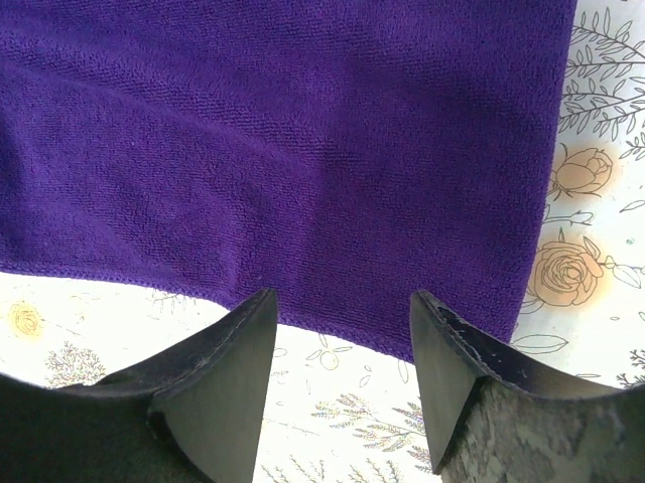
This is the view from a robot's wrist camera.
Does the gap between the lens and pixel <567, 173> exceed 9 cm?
Yes.
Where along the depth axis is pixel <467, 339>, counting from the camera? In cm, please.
9.5 cm.
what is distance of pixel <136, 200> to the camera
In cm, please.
21.0 cm.
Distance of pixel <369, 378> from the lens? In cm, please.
20.1 cm.
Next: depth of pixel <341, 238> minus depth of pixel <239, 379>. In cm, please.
8.1 cm.
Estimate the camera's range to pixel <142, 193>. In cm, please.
20.9 cm.
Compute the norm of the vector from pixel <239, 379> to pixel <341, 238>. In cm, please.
9.1 cm.
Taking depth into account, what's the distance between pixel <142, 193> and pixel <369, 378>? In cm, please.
13.7 cm.
